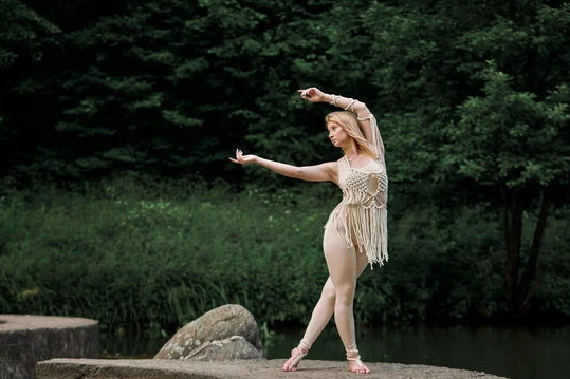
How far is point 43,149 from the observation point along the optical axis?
2518 centimetres

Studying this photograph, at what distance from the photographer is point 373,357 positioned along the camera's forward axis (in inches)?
577

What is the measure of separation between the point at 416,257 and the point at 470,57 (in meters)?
3.60

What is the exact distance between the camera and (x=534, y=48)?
18848 mm

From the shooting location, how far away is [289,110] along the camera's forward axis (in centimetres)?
2675

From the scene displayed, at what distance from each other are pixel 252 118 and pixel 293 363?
19.4m

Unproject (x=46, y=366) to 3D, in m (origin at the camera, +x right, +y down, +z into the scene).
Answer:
(-1.97, 1.47, 9.31)

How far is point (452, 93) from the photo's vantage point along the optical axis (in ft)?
64.2

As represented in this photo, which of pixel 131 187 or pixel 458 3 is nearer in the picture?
pixel 458 3

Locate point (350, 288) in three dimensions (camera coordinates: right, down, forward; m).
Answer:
(0.49, 0.74, 8.44)

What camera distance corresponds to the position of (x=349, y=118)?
8482 mm

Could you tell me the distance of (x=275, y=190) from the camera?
82.9ft

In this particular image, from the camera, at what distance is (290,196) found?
24110 millimetres

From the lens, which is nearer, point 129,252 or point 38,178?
point 129,252

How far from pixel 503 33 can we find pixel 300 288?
525 centimetres

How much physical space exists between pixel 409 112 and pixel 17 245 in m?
7.33

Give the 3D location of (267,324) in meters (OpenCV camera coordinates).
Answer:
(-0.29, 2.17, 18.08)

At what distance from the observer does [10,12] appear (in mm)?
21093

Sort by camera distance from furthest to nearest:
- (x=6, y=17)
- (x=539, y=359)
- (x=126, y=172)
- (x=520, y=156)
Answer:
(x=126, y=172) > (x=6, y=17) > (x=520, y=156) > (x=539, y=359)

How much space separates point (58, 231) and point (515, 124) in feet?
25.8

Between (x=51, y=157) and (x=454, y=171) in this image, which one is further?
(x=51, y=157)

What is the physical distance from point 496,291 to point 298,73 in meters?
9.04

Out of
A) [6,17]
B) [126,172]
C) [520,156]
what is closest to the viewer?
[520,156]
